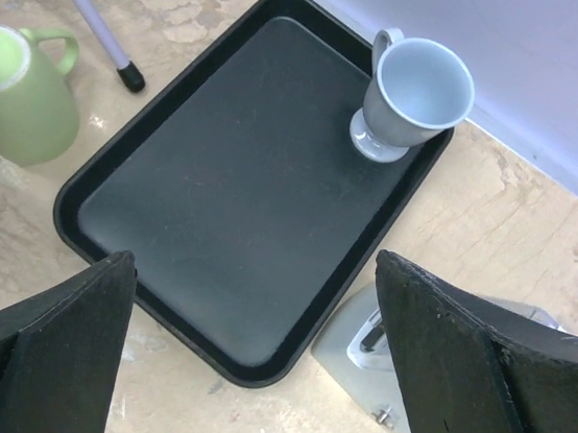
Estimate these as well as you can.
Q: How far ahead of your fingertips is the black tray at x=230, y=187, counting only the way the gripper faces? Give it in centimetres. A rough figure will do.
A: Along where the gripper points, the separation between its tips and the black tray at x=230, y=187 is 22 centimetres.
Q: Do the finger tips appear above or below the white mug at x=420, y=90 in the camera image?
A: The finger tips appear below the white mug at x=420, y=90 in the camera image.
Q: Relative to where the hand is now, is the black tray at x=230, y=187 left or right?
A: Aligning the TCP with the black tray at x=230, y=187 requires a shift to the left.
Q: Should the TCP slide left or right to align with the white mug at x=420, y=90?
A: To reach the white mug at x=420, y=90, the hand has to go right.
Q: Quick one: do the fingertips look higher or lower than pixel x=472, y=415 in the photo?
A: In the photo, the fingertips appear higher than pixel x=472, y=415.
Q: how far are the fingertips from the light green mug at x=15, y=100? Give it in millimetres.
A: Distance from the claw tips to the light green mug at x=15, y=100 is estimated at 269 millimetres.
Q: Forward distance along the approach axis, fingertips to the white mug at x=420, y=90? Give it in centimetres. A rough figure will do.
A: To be level with the white mug at x=420, y=90, the gripper must still advance 28 centimetres.
